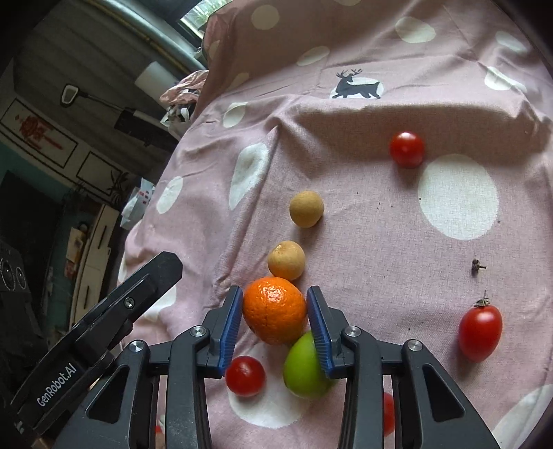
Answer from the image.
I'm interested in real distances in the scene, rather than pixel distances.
the point at 222,366 to the point at 308,71 straight line ... 14.7 in
Euclidean the point at 234,275–the point at 221,373 ... 3.6 in
depth offset the point at 417,210 relative to the point at 222,366 ... 2.1 in
the point at 221,373/the point at 308,71 closer to camera ... the point at 221,373
the point at 234,275 distance to camera ... 6.0 in
distance camera to the point at 211,332 ... 3.1 in
estimated depth of the point at 162,191 ... 13.5 in
range the point at 211,332 to the point at 417,210 ... 5.6 in
